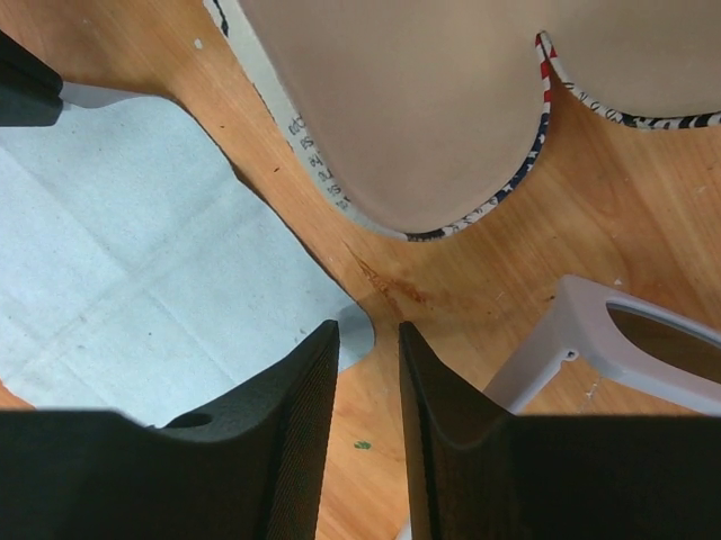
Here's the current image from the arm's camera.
dist the flag-printed case seen at (420, 113) to the sunglasses seen at (589, 326): 5.8 centimeters.
the sunglasses seen at (589, 326) z distance from camera: 10.3 centimeters.
shallower of pixel (243, 304) and the flag-printed case seen at (420, 113): The flag-printed case seen at (420, 113).
pixel (581, 505) observed depth: 2.9 centimeters.
